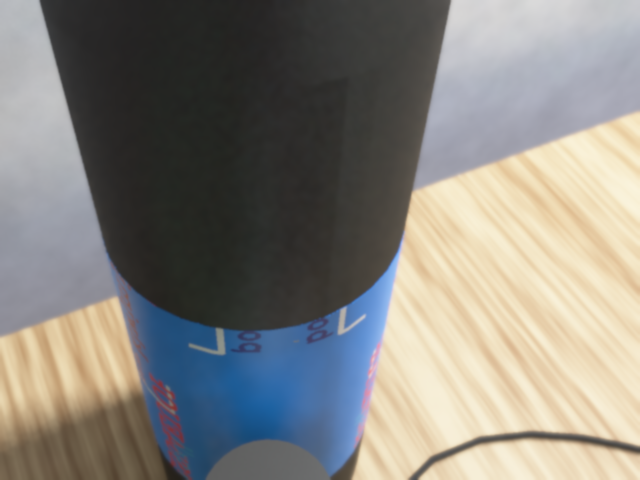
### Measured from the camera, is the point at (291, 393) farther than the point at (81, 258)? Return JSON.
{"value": false}

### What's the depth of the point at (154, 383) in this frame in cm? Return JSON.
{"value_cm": 23.9}

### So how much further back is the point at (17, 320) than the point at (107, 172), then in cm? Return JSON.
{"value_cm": 30.4}

